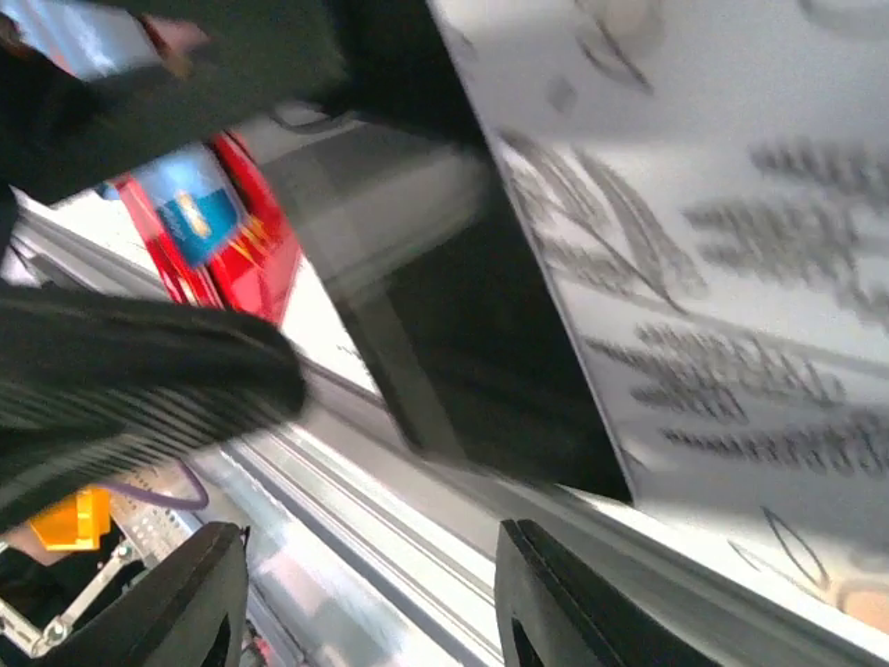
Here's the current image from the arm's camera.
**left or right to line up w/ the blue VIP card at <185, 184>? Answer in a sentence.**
To bring the tool in line with the blue VIP card at <185, 184>, nudge it left.

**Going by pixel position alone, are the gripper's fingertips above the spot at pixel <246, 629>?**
Yes.

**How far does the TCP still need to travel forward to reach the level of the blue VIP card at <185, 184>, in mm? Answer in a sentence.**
The fingertips would draw even with the blue VIP card at <185, 184> after a forward move of 64 mm.

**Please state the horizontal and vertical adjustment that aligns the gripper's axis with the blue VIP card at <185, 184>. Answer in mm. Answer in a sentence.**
Aligning the claw with the blue VIP card at <185, 184> in the tool frame takes 45 mm left and 45 mm up.

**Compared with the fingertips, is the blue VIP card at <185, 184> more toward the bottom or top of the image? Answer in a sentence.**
The blue VIP card at <185, 184> is closer to the top edge than the fingertips.

